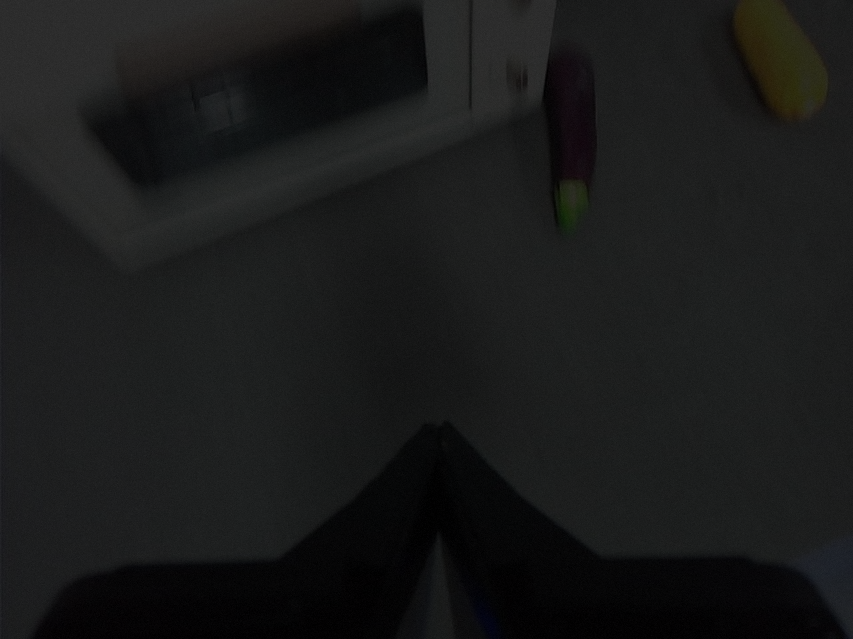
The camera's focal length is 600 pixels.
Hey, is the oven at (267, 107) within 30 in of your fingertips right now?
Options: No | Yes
Yes
